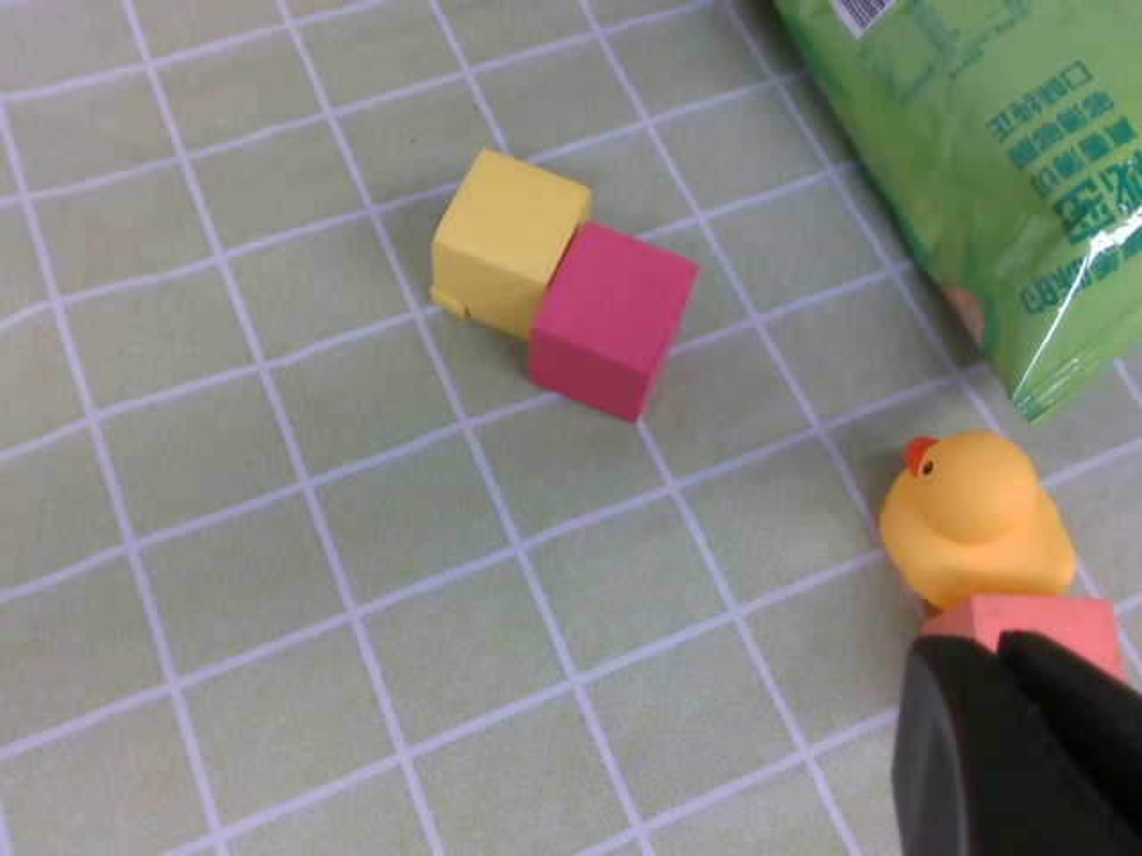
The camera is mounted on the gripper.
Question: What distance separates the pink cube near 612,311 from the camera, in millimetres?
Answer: 300 millimetres.

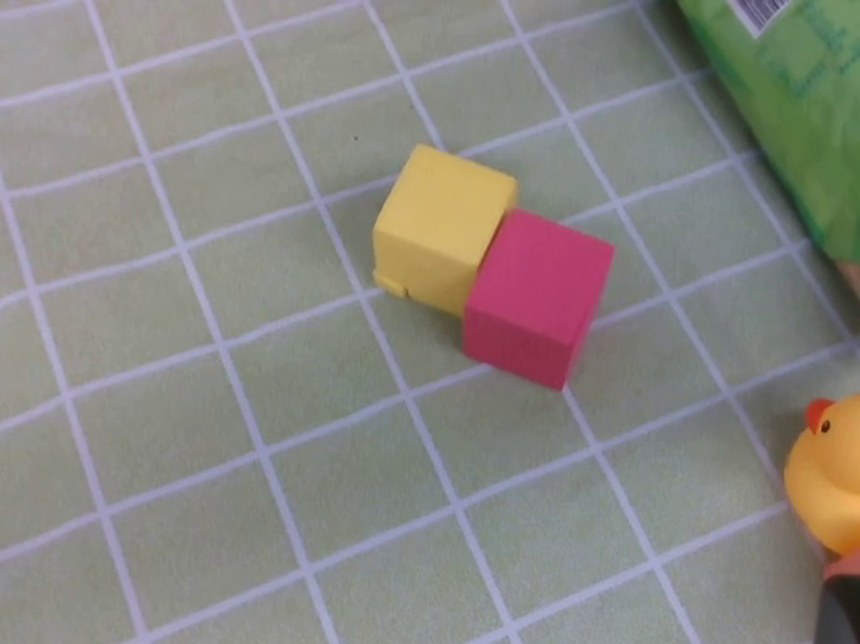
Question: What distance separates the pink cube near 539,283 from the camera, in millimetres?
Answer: 300 millimetres.

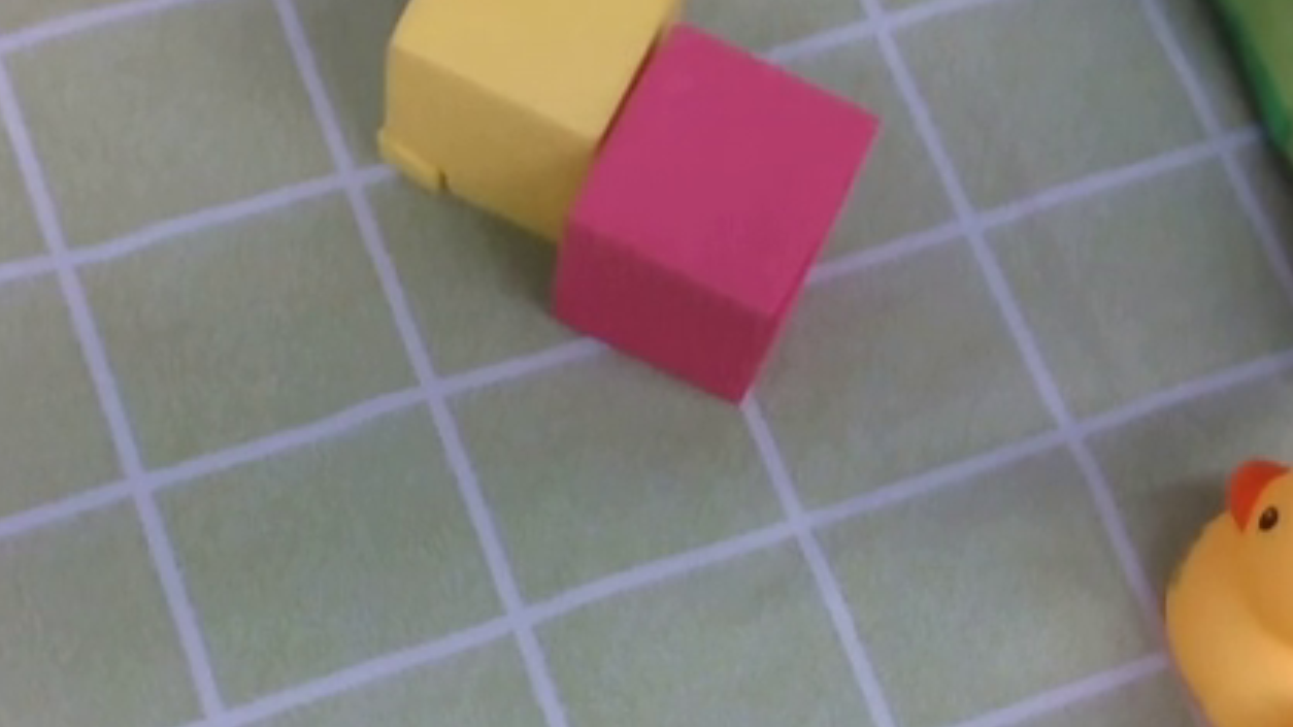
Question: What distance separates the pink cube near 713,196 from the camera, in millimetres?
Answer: 283 millimetres.

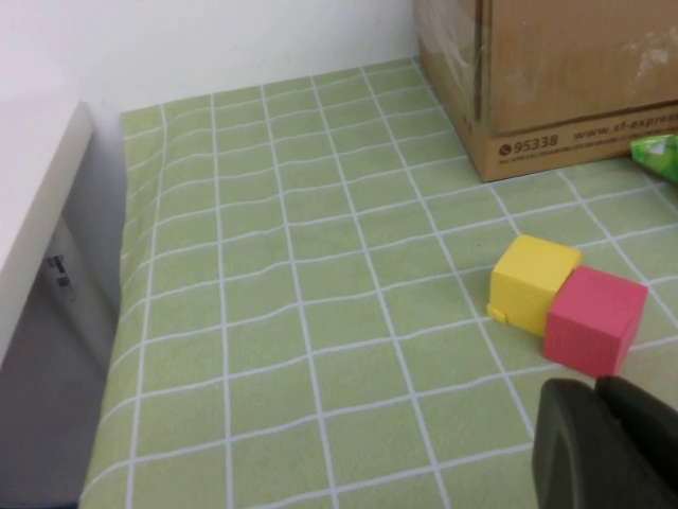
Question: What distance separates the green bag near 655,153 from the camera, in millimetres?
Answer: 421 millimetres.

